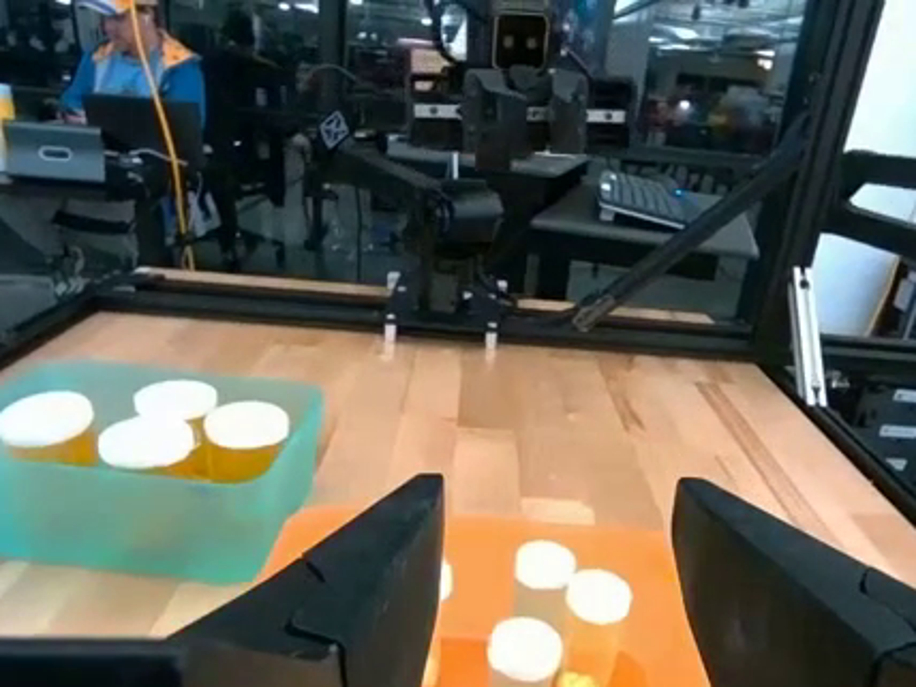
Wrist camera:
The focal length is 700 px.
> Determine whether the teal bin at (37, 512) is positioned to the right of the gripper in the frame. Yes or no?
No.
> In order to align with the white cap at (43, 418), should the arm translate left or right?
Left.
